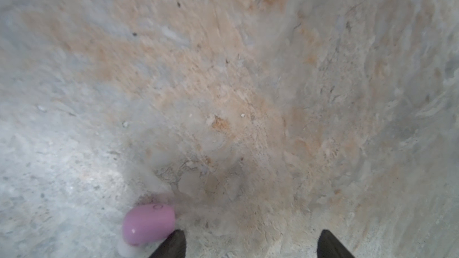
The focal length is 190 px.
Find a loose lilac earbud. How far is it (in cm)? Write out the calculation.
Pixel: (149, 222)
Opposite edges: (133, 207), (152, 242)
Apparent size = √((152 − 133)² + (242 − 207)²) = 40 px
True size ≈ 1.7 cm
Distance = focal length × true size / apparent size = 190 × 1.7 / 40 = 8.1 cm
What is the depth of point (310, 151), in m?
0.117
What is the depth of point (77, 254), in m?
0.087
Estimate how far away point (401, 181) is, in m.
0.152
